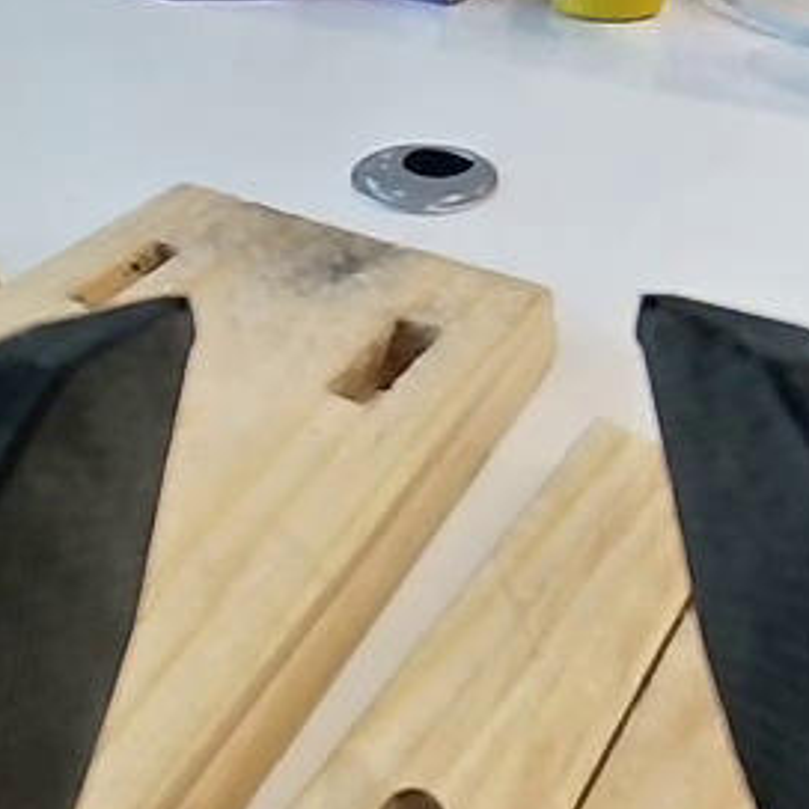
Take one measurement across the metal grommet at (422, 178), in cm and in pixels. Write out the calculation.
Actual span ≈ 5.6 cm
Opposite edges: (352, 178), (498, 178)
Span in the image = 498 − 352 = 146 px
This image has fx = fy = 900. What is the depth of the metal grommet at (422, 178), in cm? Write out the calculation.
Depth = focal length × actual span ÷ span in the image = 900 × 5.6 ÷ 146 = 34.5 cm
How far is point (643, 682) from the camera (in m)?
0.153
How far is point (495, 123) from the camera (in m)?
0.398
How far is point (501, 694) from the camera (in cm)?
15.0
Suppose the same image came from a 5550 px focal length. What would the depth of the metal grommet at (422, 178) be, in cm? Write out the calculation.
Depth = focal length × actual span ÷ span in the image = 5550 × 5.6 ÷ 146 = 212.9 cm
